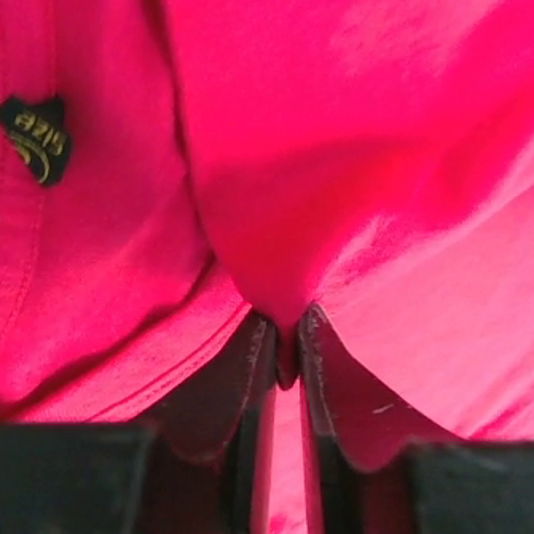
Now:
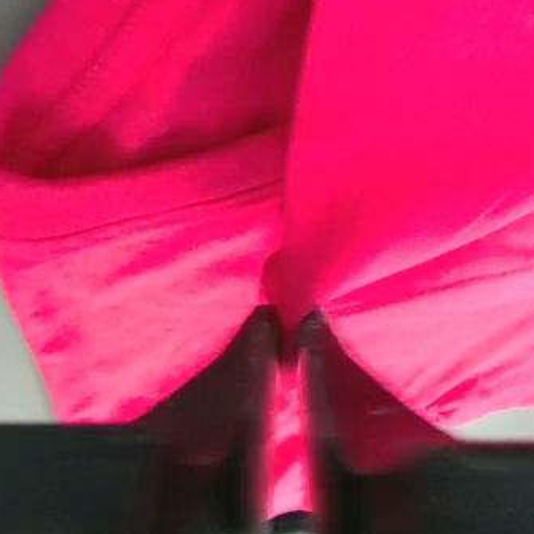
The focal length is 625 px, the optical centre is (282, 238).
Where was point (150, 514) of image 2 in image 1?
on the gripper
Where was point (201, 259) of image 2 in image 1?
hidden
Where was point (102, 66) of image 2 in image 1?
out of view
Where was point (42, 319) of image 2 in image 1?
out of view
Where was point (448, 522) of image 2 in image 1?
on the gripper
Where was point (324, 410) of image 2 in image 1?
on the gripper
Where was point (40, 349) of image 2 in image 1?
out of view
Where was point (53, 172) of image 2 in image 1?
out of view
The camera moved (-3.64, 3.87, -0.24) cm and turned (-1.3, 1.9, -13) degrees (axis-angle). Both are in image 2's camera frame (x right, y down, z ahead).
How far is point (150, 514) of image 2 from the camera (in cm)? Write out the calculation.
Match in image 1: it moves with the camera, so can't triangulate
Depth by eye ≈ 4.2 cm
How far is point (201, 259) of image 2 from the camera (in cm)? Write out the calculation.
Match in image 1: hidden, so can't triangulate
Depth by eye ≈ 18.1 cm
